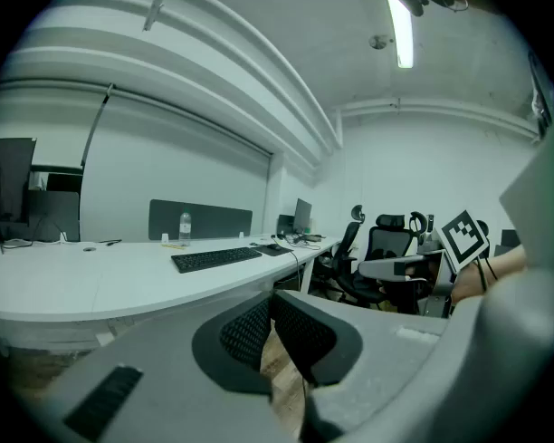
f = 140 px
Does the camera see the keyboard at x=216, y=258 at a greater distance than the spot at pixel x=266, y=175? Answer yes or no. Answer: No
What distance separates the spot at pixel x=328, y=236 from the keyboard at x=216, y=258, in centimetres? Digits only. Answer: 179.7
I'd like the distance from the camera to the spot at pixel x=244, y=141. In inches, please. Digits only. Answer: 52.3
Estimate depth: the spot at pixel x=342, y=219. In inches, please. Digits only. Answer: 83.9
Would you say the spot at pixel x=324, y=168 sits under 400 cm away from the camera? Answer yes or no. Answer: Yes
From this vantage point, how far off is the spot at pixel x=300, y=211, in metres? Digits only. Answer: 1.657
